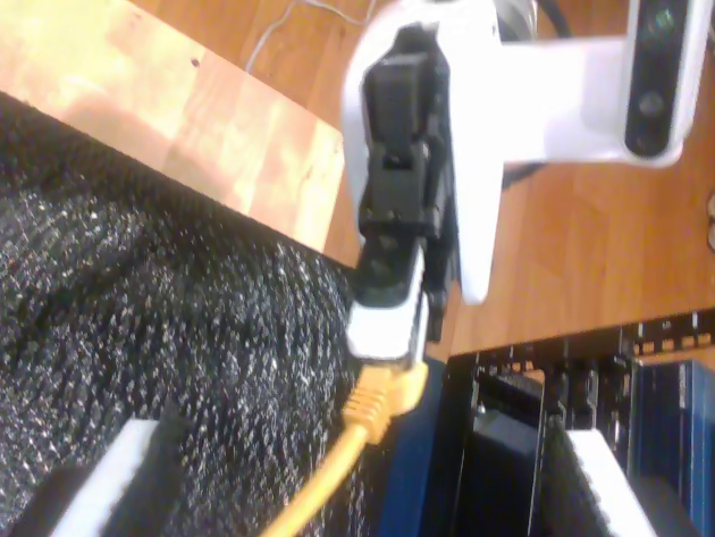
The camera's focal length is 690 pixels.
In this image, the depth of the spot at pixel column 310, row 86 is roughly 183 cm.
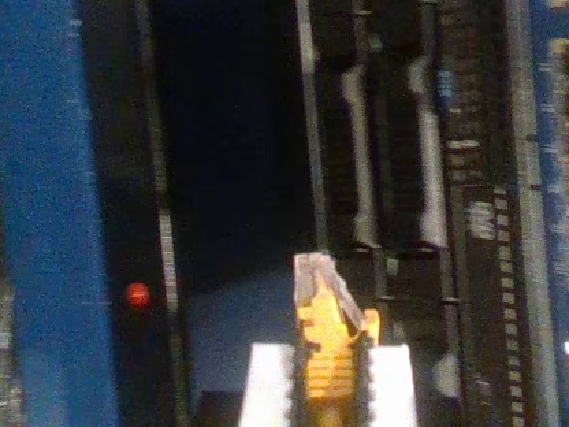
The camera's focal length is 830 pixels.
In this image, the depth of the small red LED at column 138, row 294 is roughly 39 cm.
